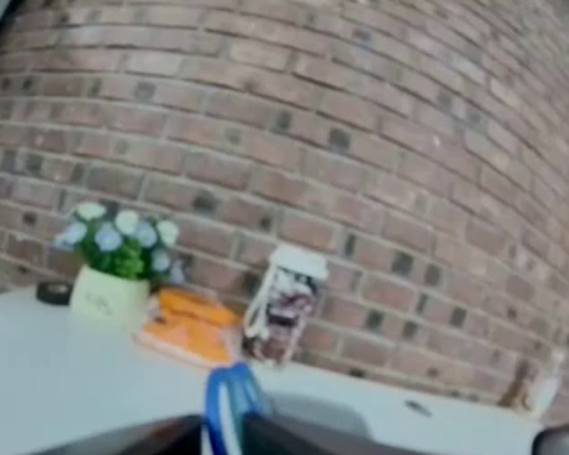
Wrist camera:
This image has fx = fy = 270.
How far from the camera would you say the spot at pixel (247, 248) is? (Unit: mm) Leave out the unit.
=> 453
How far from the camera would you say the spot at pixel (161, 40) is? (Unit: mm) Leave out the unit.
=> 443
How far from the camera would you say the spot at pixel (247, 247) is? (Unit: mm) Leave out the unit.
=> 453
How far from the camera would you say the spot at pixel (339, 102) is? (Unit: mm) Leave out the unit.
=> 489
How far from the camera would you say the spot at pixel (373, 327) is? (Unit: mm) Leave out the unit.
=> 487
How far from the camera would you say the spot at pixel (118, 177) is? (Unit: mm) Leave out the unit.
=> 421
